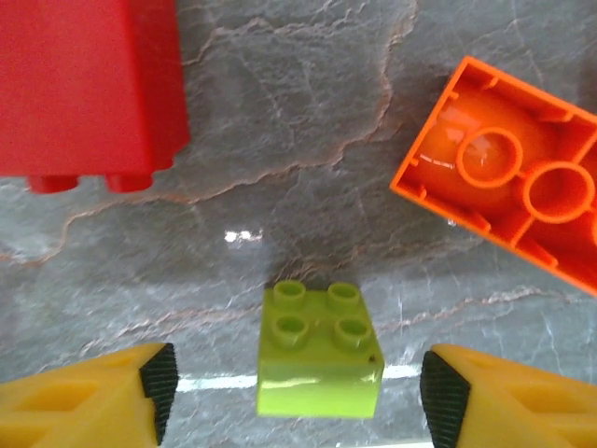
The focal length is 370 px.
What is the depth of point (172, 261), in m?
0.112
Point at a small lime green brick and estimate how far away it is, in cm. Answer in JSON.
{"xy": [320, 352], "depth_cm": 9.1}
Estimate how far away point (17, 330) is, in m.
0.121
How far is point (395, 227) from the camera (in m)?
0.109
